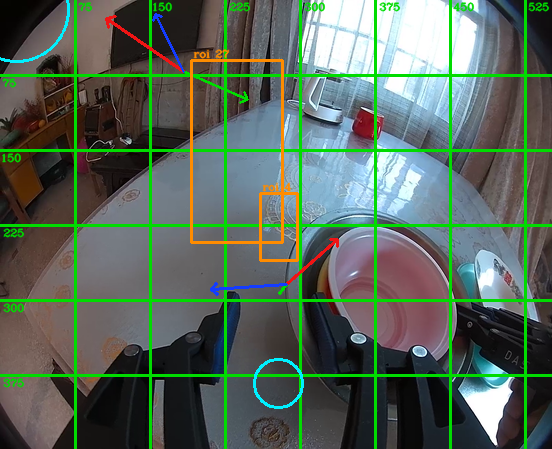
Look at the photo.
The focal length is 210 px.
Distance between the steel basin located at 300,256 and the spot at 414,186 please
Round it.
The 3D distance between the steel basin located at 300,256 and the spot at 414,186 comes to 41 centimetres.
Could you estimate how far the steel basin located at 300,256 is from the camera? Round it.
Measured from the camera, the steel basin located at 300,256 is 14 centimetres away.
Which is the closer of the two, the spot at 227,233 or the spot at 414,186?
Checking the spot at 227,233 against the spot at 414,186, the one with less depth is the spot at 227,233.
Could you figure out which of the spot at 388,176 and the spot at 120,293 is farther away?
Depth comparison of the spot at 388,176 and the spot at 120,293: the farther is the spot at 388,176.
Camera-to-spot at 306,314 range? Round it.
The spot at 306,314 has a depth from the camera of 11 centimetres.
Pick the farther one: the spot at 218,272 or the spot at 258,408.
Of the spot at 218,272 and the spot at 258,408, the one farther from the camera is the spot at 218,272.
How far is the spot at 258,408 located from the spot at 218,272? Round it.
Going straight from the spot at 258,408 to the spot at 218,272 covers 12 centimetres.
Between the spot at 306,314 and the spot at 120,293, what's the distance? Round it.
The actual distance between the spot at 306,314 and the spot at 120,293 is close to 16 centimetres.
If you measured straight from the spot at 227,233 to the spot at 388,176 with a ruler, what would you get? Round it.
A straight line from the spot at 227,233 to the spot at 388,176 would be 36 centimetres long.
